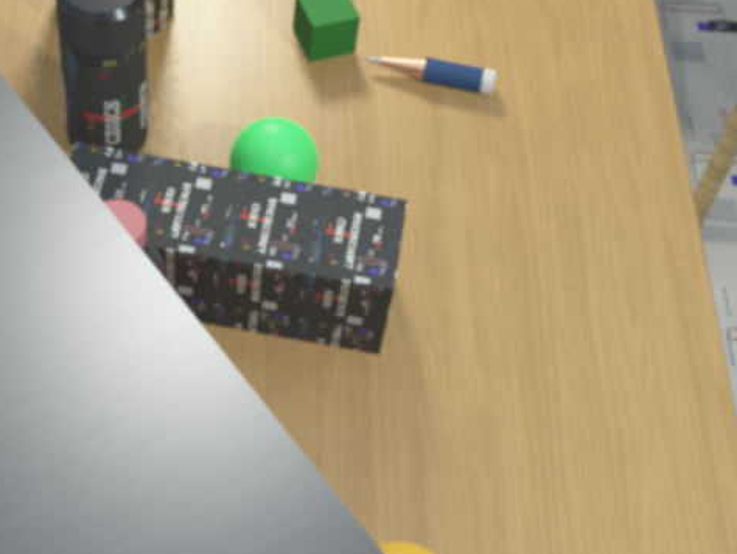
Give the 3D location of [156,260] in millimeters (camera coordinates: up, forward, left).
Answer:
(9, 779, 114)

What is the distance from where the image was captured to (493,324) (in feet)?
2.970

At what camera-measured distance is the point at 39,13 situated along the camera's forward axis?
39.95 inches

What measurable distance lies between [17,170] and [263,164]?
60.6cm

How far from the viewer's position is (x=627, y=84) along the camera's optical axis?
103.8 cm

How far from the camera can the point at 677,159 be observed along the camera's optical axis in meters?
1.002

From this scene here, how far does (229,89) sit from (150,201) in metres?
0.176

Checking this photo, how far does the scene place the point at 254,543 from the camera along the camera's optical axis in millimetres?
250

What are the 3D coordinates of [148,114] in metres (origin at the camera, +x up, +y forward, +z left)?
(0.109, 0.972, 0.147)

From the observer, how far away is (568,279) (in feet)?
3.058

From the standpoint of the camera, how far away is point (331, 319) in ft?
2.815

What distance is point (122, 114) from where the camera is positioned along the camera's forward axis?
2.971 feet

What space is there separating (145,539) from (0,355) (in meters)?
0.046

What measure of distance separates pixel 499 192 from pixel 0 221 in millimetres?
704
